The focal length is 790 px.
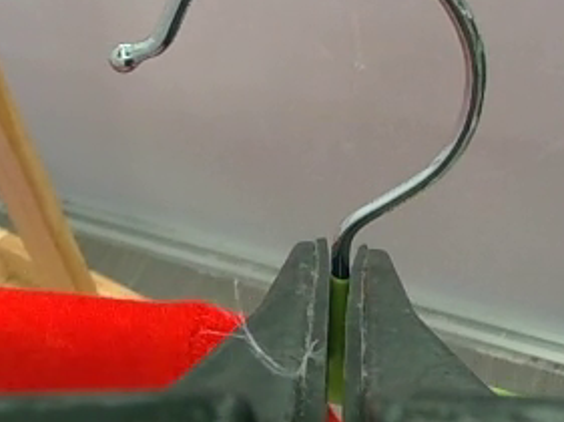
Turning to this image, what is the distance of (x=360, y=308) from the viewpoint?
0.109m

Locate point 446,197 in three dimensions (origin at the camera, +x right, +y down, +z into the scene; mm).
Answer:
(134, -11, 634)

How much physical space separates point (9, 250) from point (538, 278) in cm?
46.5

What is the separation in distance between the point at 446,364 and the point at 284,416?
0.082ft

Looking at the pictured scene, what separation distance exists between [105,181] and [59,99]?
0.106m

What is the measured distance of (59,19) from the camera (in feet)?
2.229

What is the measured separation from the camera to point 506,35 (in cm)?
50.4

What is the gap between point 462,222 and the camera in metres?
0.645

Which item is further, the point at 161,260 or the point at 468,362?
the point at 161,260

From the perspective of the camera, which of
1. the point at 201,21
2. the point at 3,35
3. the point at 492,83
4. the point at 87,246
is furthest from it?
the point at 87,246

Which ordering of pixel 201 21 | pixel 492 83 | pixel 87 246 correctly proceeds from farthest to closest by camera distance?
pixel 87 246 > pixel 201 21 > pixel 492 83

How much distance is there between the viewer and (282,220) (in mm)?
746

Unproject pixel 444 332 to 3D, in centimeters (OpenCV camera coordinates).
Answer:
(14.0, 10.4, 67.2)

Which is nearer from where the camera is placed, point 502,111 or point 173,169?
point 502,111

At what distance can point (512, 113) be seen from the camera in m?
0.546

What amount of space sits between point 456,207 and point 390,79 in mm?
131

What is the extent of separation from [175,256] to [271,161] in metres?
0.142

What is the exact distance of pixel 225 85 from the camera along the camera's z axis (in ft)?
2.129

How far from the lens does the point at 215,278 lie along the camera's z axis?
0.731 m

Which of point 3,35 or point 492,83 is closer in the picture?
point 492,83

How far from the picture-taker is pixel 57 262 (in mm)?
615

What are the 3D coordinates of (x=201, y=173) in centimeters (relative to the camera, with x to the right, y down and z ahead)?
(-7.4, -3.5, 74.6)

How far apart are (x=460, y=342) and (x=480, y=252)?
7.8cm
